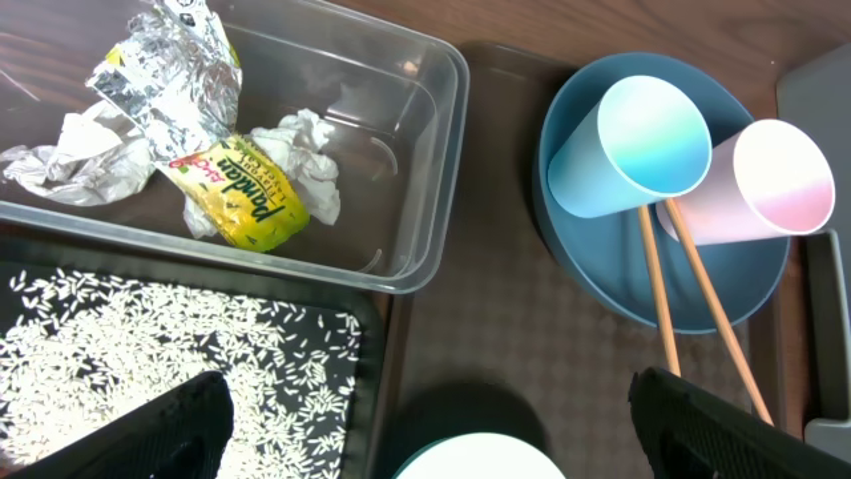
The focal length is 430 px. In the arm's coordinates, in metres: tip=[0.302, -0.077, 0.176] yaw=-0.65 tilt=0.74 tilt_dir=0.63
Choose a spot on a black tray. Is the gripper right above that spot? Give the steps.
Black tray: at (28, 252)
Going straight down, the gripper lands at: (351, 364)
Gap right in the image ≈ -0.180 m
Gap up in the image ≈ 0.059 m
Image right, in the arm's axes = (cos(yaw), sin(yaw)) = (cos(-0.65), sin(-0.65)) = (0.796, -0.605)
Image up, in the arm's axes = (-sin(yaw), cos(yaw)) = (0.605, 0.796)
Move = gap right × image right + gap up × image up = -0.180 × (0.796, -0.605) + 0.059 × (0.605, 0.796) = (-0.108, 0.156) m
Goal = tip + move = (0.302, -0.077) + (-0.108, 0.156) = (0.194, 0.079) m
Length of the move = √((-0.108)² + 0.156²) = 0.190 m
Lined up (within 0.02 m)? 0.190 ≥ 0.02, so no
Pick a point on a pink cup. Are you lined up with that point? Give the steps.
Pink cup: at (763, 197)
Going straight down, the gripper lands at: (351, 364)
Gap right in the image ≈ 0.272 m
Gap up in the image ≈ 0.113 m
Image right, in the arm's axes = (cos(yaw), sin(yaw)) = (cos(-0.65), sin(-0.65)) = (0.796, -0.605)
Image up, in the arm's axes = (-sin(yaw), cos(yaw)) = (0.605, 0.796)
Move = gap right × image right + gap up × image up = 0.272 × (0.796, -0.605) + 0.113 × (0.605, 0.796) = (0.285, -0.075) m
Goal = tip + move = (0.302, -0.077) + (0.285, -0.075) = (0.587, -0.152) m
Length of the move = √(0.285² + (-0.075)²) = 0.295 m
Lined up (within 0.02 m)? 0.295 ≥ 0.02, so no
